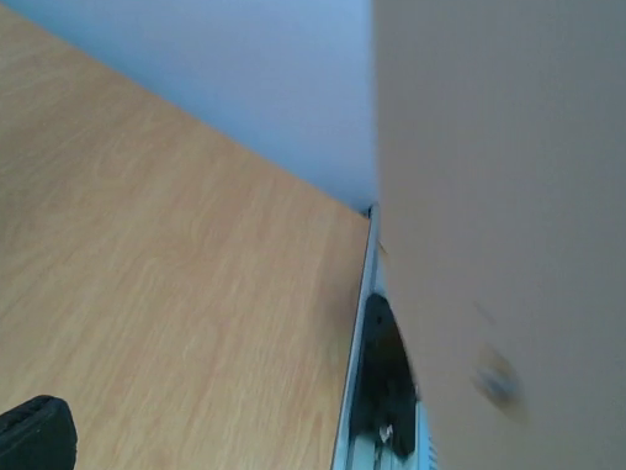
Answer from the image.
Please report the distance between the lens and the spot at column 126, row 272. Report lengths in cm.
About 45.9cm from the camera.
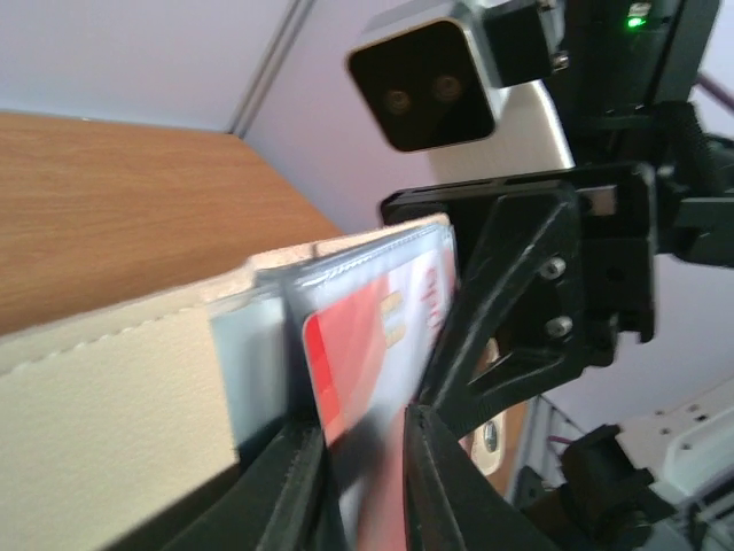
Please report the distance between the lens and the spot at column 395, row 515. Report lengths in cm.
About 10.1cm from the camera.
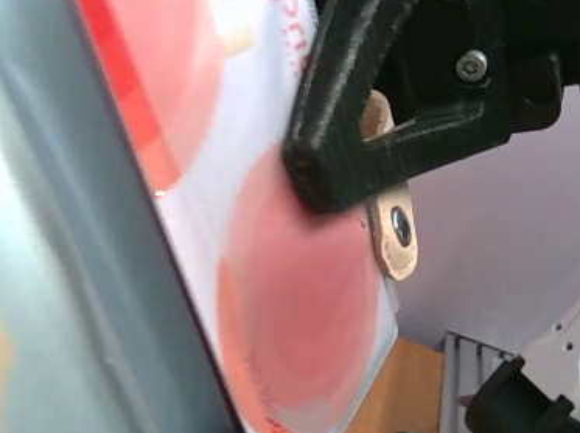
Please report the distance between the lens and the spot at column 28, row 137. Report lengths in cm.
About 6.7cm from the camera.
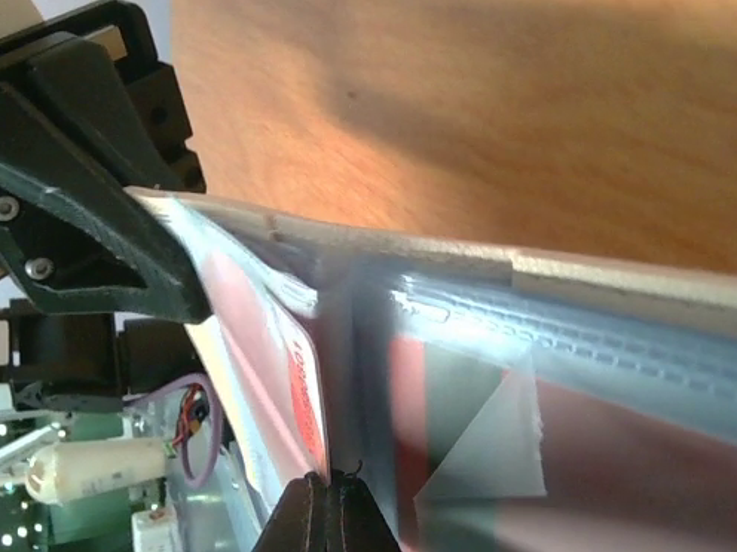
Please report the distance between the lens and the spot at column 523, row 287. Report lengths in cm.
About 9.0cm from the camera.
